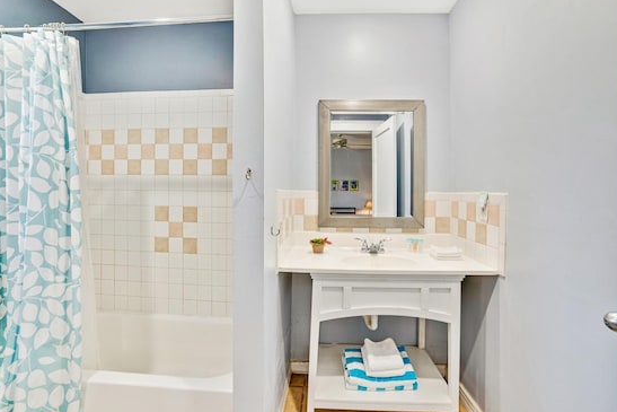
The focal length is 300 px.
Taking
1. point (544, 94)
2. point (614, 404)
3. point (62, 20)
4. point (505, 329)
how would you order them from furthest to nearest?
point (62, 20) > point (505, 329) > point (544, 94) > point (614, 404)

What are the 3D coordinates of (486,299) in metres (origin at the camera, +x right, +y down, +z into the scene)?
(0.90, 0.47, 1.49)

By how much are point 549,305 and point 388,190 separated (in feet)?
3.57

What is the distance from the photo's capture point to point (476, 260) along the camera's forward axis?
1.55 metres

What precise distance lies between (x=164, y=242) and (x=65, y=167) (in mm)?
842

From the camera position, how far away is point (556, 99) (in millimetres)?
984

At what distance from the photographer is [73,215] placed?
1.26m

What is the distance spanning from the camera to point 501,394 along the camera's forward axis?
53.2 inches

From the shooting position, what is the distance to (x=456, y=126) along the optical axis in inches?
72.3

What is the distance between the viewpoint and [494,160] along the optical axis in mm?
1402

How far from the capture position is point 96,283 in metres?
2.08

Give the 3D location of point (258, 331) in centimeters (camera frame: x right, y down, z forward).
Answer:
(-19, 49, 121)

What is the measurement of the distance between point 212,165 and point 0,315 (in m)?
1.15

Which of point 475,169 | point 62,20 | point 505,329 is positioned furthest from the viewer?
point 62,20

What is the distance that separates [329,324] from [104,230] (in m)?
1.62

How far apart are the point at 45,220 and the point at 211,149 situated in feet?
3.06

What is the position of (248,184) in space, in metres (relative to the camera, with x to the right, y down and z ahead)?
(-0.23, -0.09, 1.19)

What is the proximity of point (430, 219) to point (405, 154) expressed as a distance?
464 millimetres

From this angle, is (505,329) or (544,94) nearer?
(544,94)

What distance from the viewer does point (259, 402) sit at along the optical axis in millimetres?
1223

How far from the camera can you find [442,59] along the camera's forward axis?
1.91 metres

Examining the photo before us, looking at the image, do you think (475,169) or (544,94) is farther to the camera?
(475,169)

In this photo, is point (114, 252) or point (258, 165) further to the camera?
point (114, 252)
